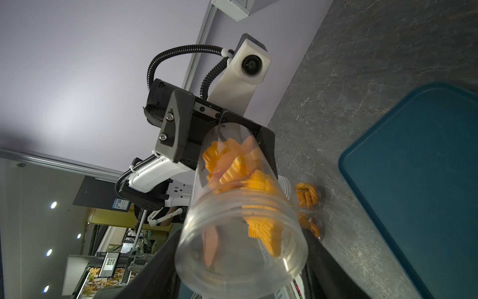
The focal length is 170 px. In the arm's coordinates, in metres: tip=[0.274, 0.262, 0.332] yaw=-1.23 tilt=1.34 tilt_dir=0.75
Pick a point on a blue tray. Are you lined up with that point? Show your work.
Blue tray: pixel (409, 167)
Where the gripper would land, going straight down: (241, 241)
Gap right in the picture: about 0.020 m
Gap up in the picture: about 0.130 m
Picture right, in the arm's axes = (cos(yaw), sin(yaw)) = (cos(-1.23), sin(-1.23)) = (0.334, -0.942)
Picture up, in the arm's axes = (-sin(yaw), cos(yaw)) = (0.942, 0.334)
Move = gap right * picture right + gap up * picture up = 0.020 * (0.334, -0.942) + 0.130 * (0.942, 0.334) = (0.129, 0.025) m
New position = tip + move = (0.274, 0.262) + (0.129, 0.025) = (0.403, 0.287) m
Length of the move = sqrt(0.129^2 + 0.025^2) = 0.131 m
Lined up (within 0.02 m)? 0.131 >= 0.02, so no
